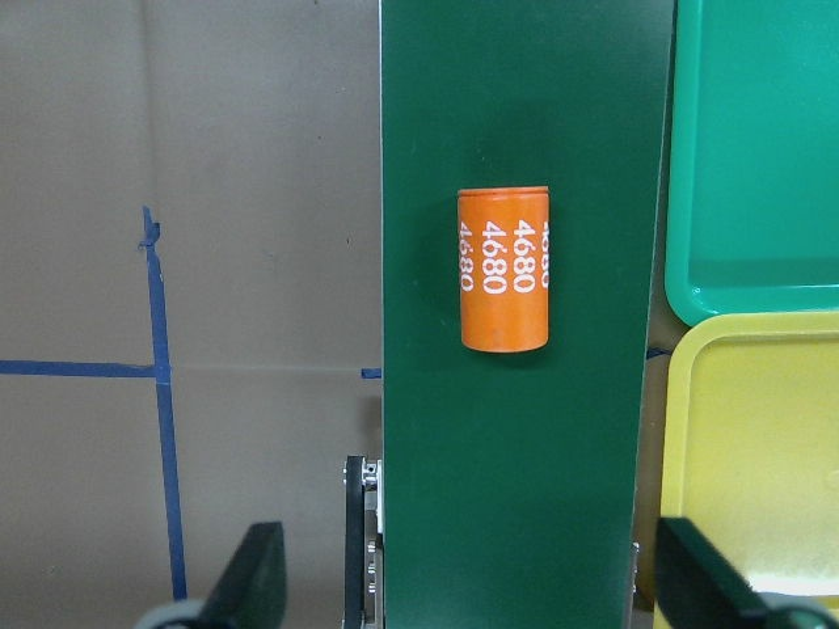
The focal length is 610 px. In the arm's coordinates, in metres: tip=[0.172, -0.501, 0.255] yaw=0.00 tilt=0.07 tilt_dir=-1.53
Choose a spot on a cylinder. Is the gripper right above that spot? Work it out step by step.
Cylinder: at (502, 222)
Spot straight below the gripper: (443, 365)
Offset right in the image ≈ 0.028 m
Offset up in the image ≈ 0.080 m
Image right, in the arm's axes = (cos(yaw), sin(yaw)) = (cos(0.00), sin(0.00)) = (1.000, 0.000)
Image up, in the arm's axes = (-sin(yaw), cos(yaw)) = (0.000, 1.000)
Move = offset right × image right + offset up × image up = 0.028 × (1.000, 0.000) + 0.080 × (0.000, 1.000) = (0.028, 0.080) m
New position = tip + move = (0.172, -0.501) + (0.028, 0.080) = (0.200, -0.421) m
Distance to move = √(0.028² + 0.080²) = 0.085 m
Lined up (within 0.02 m)? 0.085 ≥ 0.02, so no
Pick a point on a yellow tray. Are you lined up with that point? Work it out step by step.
Yellow tray: at (753, 389)
Spot straight below the gripper: (443, 365)
Offset right in the image ≈ 0.214 m
Offset up in the image ≈ -0.038 m
Image right, in the arm's axes = (cos(yaw), sin(yaw)) = (cos(0.00), sin(0.00)) = (1.000, 0.000)
Image up, in the arm's axes = (-sin(yaw), cos(yaw)) = (0.000, 1.000)
Move = offset right × image right + offset up × image up = 0.214 × (1.000, 0.000) + (-0.038) × (0.000, 1.000) = (0.214, -0.038) m
New position = tip + move = (0.172, -0.501) + (0.214, -0.038) = (0.386, -0.539) m
Distance to move = √(0.214² + (-0.038)²) = 0.217 m
Lined up (within 0.02 m)? 0.217 ≥ 0.02, so no
